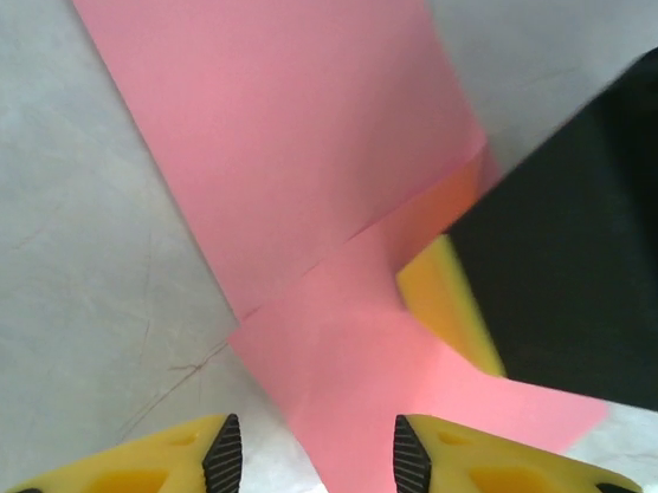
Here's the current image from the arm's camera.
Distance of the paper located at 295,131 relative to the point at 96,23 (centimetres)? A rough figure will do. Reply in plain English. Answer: The distance separating the point at 96,23 and the paper located at 295,131 is roughly 6 cm.
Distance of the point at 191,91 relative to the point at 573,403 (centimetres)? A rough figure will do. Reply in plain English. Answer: The distance separating the point at 573,403 and the point at 191,91 is roughly 15 cm.
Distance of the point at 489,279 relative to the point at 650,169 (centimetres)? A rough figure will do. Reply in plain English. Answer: The distance separating the point at 650,169 and the point at 489,279 is roughly 3 cm.
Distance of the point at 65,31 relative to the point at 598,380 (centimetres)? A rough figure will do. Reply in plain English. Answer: The distance separating the point at 598,380 and the point at 65,31 is roughly 15 cm.
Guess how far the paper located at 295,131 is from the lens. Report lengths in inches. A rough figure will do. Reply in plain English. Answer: The paper located at 295,131 appears at a camera distance of 5 in.
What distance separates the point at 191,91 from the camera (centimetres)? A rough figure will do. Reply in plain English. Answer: The distance from the camera to the point at 191,91 is 13 cm.
